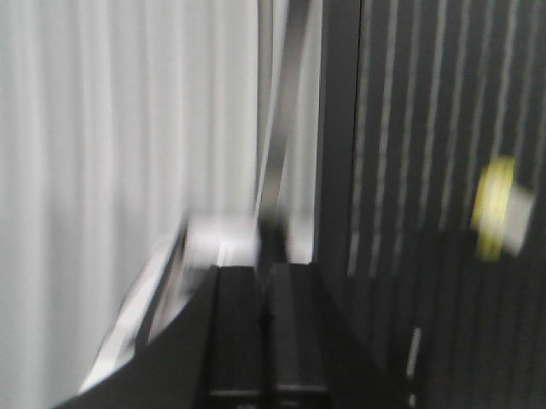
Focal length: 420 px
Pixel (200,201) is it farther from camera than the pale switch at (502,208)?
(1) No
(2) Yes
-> 2
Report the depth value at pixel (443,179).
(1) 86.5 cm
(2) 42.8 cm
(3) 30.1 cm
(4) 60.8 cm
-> 3
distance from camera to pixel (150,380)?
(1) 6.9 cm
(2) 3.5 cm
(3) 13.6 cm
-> 1
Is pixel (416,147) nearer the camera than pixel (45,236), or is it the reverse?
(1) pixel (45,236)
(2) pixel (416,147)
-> 2
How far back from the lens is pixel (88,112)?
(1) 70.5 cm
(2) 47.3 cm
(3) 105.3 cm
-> 3
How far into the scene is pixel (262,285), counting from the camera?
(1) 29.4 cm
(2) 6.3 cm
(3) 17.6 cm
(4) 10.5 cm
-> 4
